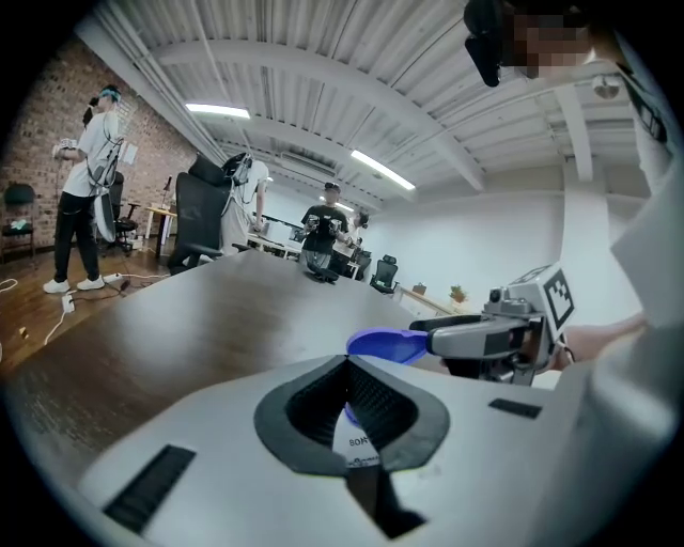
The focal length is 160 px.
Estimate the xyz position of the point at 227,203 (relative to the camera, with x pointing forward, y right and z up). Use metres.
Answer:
(1.141, -0.995, 0.606)

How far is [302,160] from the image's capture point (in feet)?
10.93

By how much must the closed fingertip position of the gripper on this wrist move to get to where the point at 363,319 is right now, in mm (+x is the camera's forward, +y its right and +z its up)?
(322, 47, -72)

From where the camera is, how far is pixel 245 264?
533 millimetres

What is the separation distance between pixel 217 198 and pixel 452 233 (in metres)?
3.26

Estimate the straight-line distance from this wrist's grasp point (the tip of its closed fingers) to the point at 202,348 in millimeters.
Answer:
178

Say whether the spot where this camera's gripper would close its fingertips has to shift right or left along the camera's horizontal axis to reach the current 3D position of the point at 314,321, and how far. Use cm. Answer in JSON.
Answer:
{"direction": "left", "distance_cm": 6.9}

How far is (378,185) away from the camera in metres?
3.94

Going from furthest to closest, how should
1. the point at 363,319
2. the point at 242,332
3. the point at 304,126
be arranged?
the point at 304,126 → the point at 363,319 → the point at 242,332

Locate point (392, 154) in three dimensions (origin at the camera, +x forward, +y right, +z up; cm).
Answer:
(249.1, 89.7, 219.8)

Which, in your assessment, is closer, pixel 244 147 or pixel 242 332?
pixel 242 332

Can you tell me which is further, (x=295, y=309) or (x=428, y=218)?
(x=428, y=218)

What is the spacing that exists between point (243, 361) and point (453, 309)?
189.6 cm

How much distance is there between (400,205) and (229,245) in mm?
4032

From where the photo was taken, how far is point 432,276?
9.123 ft

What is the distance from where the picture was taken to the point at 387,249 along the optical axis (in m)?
4.19

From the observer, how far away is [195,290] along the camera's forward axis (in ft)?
0.80

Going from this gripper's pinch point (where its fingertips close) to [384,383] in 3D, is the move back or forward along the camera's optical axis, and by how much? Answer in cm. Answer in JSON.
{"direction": "back", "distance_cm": 3.7}

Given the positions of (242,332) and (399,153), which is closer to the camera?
(242,332)

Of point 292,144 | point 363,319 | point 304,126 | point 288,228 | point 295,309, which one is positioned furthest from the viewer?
point 292,144

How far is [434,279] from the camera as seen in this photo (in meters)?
2.72

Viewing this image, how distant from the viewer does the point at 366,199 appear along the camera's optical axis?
4.73 meters

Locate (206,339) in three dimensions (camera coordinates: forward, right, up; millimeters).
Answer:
(159, -172, -82)

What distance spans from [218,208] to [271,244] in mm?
775

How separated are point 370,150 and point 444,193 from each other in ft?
5.51

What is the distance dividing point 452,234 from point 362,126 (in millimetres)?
2370

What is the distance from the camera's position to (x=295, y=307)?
0.36 metres
